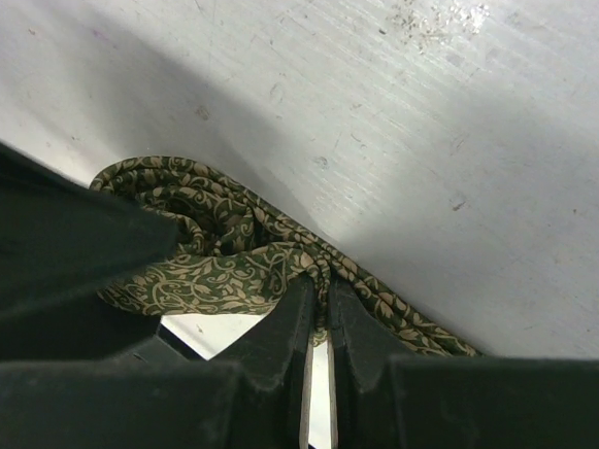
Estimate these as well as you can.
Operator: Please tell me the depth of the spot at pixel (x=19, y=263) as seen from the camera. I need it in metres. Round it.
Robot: 0.10
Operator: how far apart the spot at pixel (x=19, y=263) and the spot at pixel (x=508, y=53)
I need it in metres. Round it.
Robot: 0.11
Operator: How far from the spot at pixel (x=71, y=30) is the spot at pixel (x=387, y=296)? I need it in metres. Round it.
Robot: 0.14
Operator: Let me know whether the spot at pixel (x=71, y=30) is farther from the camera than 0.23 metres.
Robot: No
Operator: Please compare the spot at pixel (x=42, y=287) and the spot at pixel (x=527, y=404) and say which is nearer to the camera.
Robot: spot at pixel (x=527, y=404)
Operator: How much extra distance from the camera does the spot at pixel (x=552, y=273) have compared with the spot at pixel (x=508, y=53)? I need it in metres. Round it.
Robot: 0.02
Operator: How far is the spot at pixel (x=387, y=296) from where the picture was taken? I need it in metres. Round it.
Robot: 0.14
